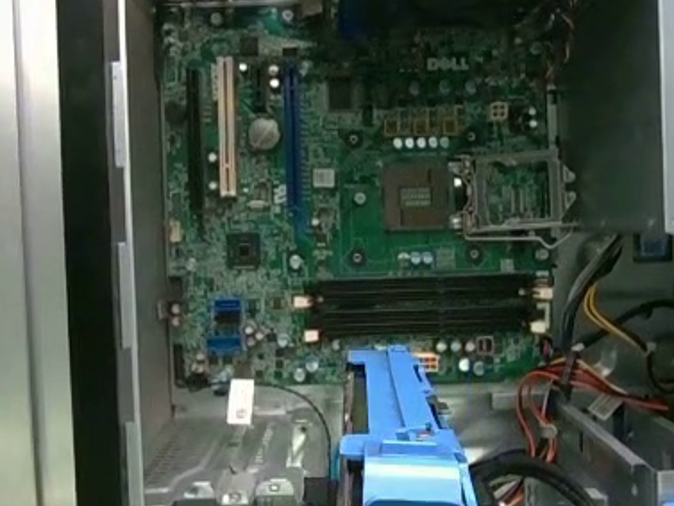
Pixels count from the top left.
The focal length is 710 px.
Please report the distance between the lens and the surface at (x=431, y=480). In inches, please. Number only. 4.9
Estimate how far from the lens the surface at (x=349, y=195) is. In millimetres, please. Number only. 446
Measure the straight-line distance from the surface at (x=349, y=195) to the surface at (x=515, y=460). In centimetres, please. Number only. 18.7
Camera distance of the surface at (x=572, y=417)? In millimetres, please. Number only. 400
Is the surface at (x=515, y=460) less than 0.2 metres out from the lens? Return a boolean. false
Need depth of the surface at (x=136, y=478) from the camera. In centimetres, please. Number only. 30.2
